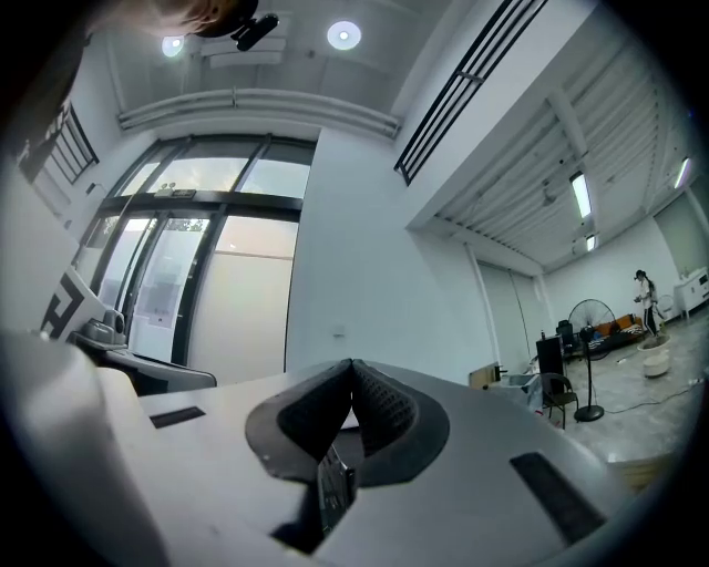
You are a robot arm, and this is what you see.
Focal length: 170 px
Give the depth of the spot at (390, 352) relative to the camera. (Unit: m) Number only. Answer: 1.300
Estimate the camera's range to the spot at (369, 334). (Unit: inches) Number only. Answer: 51.4
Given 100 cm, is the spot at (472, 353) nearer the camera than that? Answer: nope
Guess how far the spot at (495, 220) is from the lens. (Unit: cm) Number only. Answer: 206.9
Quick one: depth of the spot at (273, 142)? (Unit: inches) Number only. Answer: 94.1
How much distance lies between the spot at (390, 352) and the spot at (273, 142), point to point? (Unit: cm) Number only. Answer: 376.1
